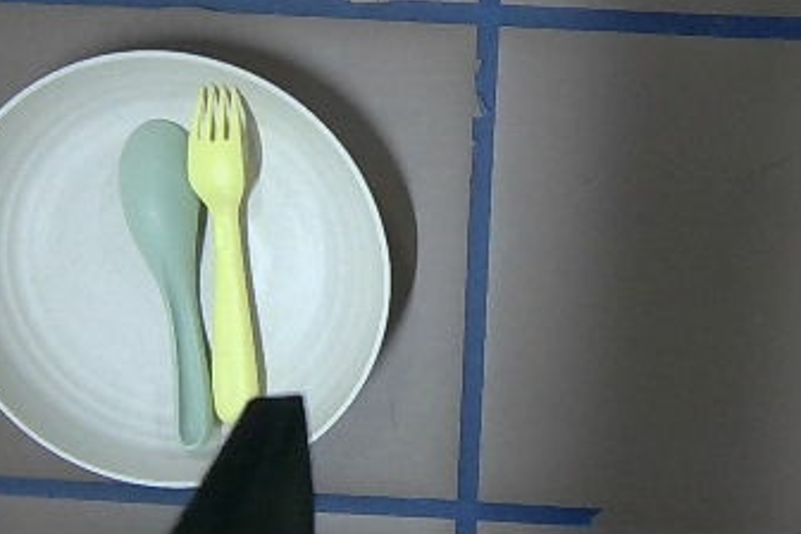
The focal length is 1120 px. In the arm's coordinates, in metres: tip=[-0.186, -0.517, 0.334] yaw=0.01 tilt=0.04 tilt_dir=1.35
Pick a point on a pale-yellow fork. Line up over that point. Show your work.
Pale-yellow fork: at (225, 251)
Spot straight below the gripper: (598, 111)
Error right in the image ≈ -0.165 m
Error up in the image ≈ -0.057 m
Image right, in the arm's axes = (cos(yaw), sin(yaw)) = (cos(0.01), sin(0.01)) = (1.000, 0.010)
Image up, in the arm's axes = (-sin(yaw), cos(yaw)) = (-0.010, 1.000)
Move = error right × image right + error up × image up = -0.165 × (1.000, 0.010) + (-0.057) × (-0.010, 1.000) = (-0.164, -0.059) m
Target = tip + move = (-0.186, -0.517) + (-0.164, -0.059) = (-0.350, -0.576) m
Distance to move = √((-0.164)² + (-0.059)²) = 0.174 m
Lined up before moving (within 0.02 m)? 0.174 ≥ 0.02, so no
